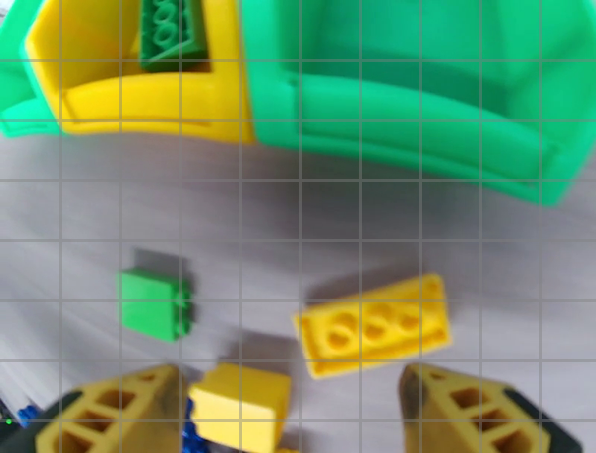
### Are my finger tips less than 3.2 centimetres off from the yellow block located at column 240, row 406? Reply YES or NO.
NO.

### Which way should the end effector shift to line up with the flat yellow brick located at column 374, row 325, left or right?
Right.

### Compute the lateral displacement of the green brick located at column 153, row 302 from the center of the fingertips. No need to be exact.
Left 7 centimetres.

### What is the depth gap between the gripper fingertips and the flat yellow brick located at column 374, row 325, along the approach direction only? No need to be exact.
Around 4 centimetres.

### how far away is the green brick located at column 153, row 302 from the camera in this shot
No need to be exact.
Around 14 centimetres.

